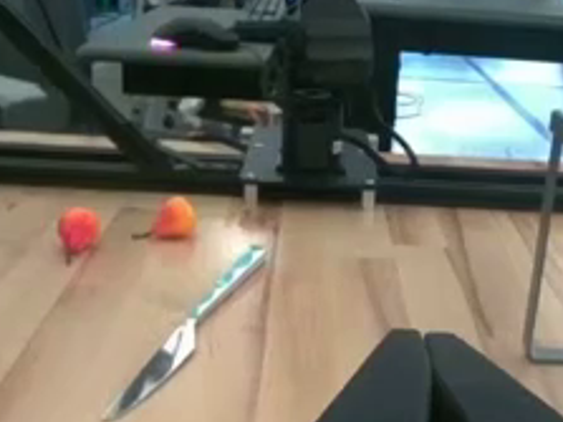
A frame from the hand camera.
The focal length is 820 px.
[request] Which one is more in the foreground, the point at (x=46, y=109) or the point at (x=397, y=39)?
[reply] the point at (x=397, y=39)
[request] What depth does the camera see the point at (x=349, y=301) at?
[reply] approximately 56.2 cm
[request] Hey, which is nearer the camera, the point at (x=342, y=173) or the point at (x=278, y=387)?
[reply] the point at (x=278, y=387)
[request] In this picture, how far from the camera is the point at (x=233, y=337)?
[reply] approximately 51.1 cm
[request] dist the point at (x=342, y=173) to the point at (x=233, y=337)?
[reply] approximately 29.3 cm
[request] What distance is the point at (x=284, y=34) from the camera at?
[reply] approximately 72.8 cm
